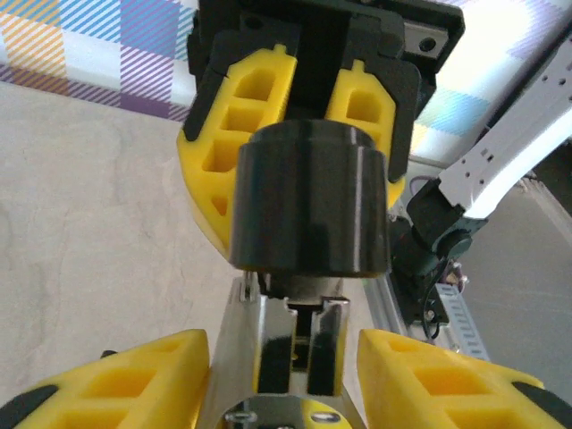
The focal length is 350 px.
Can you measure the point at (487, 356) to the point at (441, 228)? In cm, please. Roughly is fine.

20 cm

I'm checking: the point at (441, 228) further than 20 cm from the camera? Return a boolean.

true

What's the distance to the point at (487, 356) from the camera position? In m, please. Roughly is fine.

0.47 m or so.

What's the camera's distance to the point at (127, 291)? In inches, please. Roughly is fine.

15 in from the camera.

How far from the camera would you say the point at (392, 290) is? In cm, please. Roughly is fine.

It's roughly 50 cm from the lens.

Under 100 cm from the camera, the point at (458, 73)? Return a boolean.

true

